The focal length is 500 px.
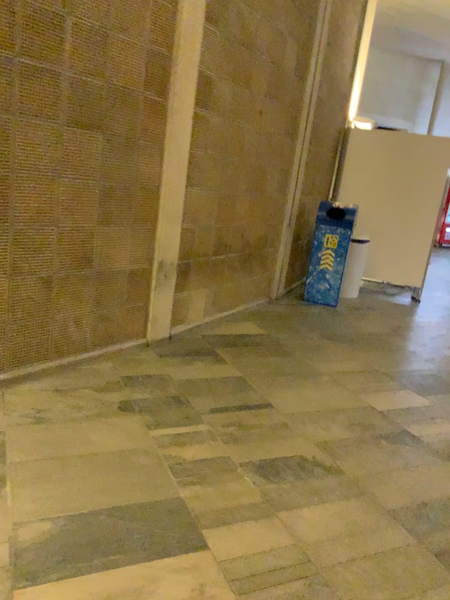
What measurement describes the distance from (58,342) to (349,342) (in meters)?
2.31

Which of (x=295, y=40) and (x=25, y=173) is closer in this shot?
(x=25, y=173)

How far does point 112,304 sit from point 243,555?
1.81m

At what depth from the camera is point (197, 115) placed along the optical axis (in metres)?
3.27

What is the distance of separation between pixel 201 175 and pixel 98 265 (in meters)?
1.05

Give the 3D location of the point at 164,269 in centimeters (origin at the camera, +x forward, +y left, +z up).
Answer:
(333, 40, 16)

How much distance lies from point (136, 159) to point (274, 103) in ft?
5.76

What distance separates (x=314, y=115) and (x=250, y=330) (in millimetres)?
2423

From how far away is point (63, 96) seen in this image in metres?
2.44

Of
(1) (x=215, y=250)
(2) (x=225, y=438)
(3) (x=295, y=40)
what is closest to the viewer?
(2) (x=225, y=438)

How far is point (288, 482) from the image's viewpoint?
6.74 feet

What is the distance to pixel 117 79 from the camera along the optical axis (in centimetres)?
267

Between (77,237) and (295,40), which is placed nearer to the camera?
(77,237)

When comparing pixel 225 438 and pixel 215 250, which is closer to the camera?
pixel 225 438

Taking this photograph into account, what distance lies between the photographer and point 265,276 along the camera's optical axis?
15.8 feet

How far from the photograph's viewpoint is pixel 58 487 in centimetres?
183

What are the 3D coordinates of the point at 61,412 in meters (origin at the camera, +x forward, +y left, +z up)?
(2.36, 0.78, -0.57)

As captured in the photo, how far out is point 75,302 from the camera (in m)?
2.83

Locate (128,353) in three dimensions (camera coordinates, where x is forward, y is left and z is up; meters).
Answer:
(3.19, 0.61, -0.39)

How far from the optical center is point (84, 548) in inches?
61.5

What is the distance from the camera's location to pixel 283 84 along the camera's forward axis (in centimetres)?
424

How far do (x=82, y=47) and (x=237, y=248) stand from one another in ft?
6.89

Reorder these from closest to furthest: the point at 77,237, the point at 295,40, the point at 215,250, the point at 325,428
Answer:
the point at 325,428, the point at 77,237, the point at 215,250, the point at 295,40
